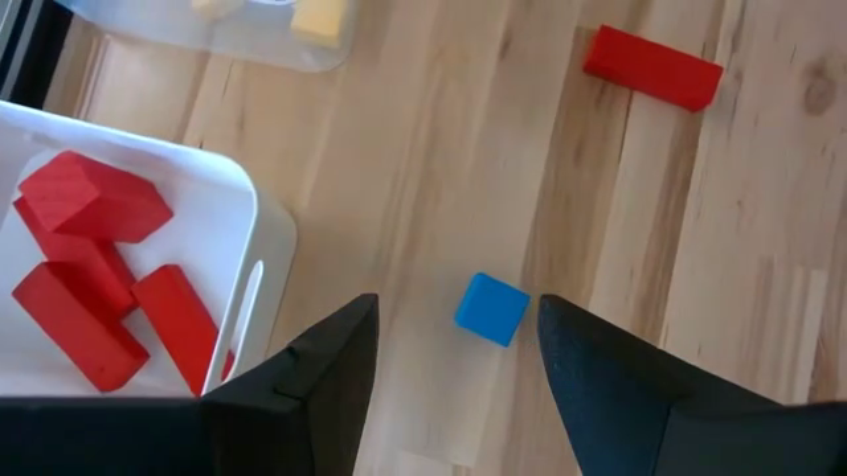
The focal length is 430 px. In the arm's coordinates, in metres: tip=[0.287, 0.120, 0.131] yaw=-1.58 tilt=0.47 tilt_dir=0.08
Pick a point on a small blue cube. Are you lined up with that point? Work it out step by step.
Small blue cube: pixel (492, 308)
Where the gripper would land: (456, 305)
Gap right in the picture: about 0.019 m
Gap up in the picture: about -0.002 m
Picture right, in the arm's axes = (cos(yaw), sin(yaw)) = (cos(-1.58), sin(-1.58)) = (-0.009, -1.000)
Picture up, in the arm's axes = (-sin(yaw), cos(yaw)) = (1.000, -0.009)
Move = gap right * picture right + gap up * picture up = 0.019 * (-0.009, -1.000) + (-0.002) * (1.000, -0.009) = (-0.002, -0.019) m
New position = tip + move = (0.287, 0.120) + (-0.002, -0.019) = (0.285, 0.101) m
Distance to move = sqrt((-0.002)^2 + (-0.019)^2) = 0.019 m
Lined up (within 0.02 m)? 0.019 < 0.02, so yes
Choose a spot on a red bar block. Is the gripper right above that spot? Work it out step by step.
Red bar block: pixel (95, 202)
Where the gripper would land: (456, 305)
Gap right in the picture: about -0.174 m
Gap up in the picture: about 0.049 m
Picture right, in the arm's axes = (cos(yaw), sin(yaw)) = (cos(-1.58), sin(-1.58)) = (-0.009, -1.000)
Picture up, in the arm's axes = (-sin(yaw), cos(yaw)) = (1.000, -0.009)
Move = gap right * picture right + gap up * picture up = -0.174 * (-0.009, -1.000) + 0.049 * (1.000, -0.009) = (0.051, 0.174) m
New position = tip + move = (0.287, 0.120) + (0.051, 0.174) = (0.338, 0.294) m
Distance to move = sqrt(0.051^2 + 0.174^2) = 0.181 m
Lined up (within 0.02 m)? 0.181 >= 0.02, so no
